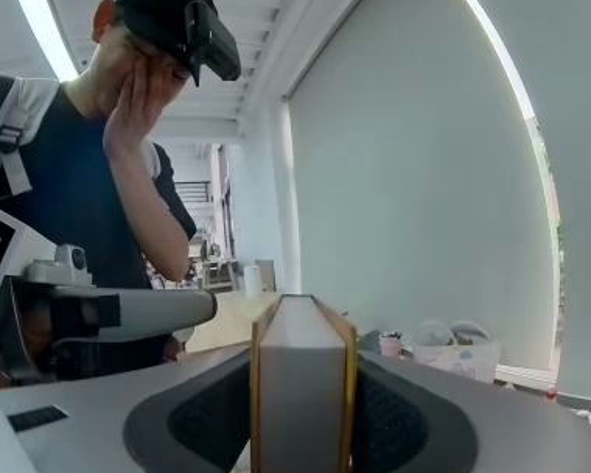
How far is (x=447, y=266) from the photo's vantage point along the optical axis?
2.977 ft

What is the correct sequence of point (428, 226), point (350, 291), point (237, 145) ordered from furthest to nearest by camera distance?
point (237, 145)
point (350, 291)
point (428, 226)

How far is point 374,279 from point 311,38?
1.752 metres

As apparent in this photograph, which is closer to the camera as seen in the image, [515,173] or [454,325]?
[515,173]

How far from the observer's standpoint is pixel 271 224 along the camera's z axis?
2236 millimetres

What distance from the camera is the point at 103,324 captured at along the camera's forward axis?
0.104 metres

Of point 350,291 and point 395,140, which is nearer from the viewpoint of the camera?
point 395,140

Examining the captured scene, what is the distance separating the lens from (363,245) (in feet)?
4.568

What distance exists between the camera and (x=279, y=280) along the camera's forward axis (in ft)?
7.209

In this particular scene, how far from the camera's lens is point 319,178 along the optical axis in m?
1.752

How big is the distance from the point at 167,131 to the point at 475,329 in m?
3.478

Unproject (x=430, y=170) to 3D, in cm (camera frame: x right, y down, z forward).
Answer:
(59.2, -29.2, 92.9)

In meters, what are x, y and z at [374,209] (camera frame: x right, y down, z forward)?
(0.442, -0.154, 1.276)

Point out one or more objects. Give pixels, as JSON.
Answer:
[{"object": "book", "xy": [302, 469]}]

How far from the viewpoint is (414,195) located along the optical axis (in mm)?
1023

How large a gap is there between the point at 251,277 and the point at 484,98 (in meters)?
1.832

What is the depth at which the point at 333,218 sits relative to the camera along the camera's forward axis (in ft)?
5.405

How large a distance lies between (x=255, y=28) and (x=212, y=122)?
5.065ft
